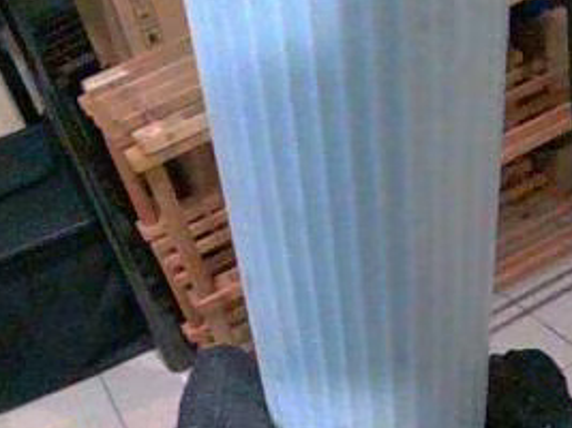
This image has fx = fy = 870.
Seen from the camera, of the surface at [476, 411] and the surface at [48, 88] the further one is the surface at [48, 88].
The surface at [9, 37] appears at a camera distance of 100.7 cm.
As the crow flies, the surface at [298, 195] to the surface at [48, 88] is 102.4 cm.
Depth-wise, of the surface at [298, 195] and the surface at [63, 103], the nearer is the surface at [298, 195].
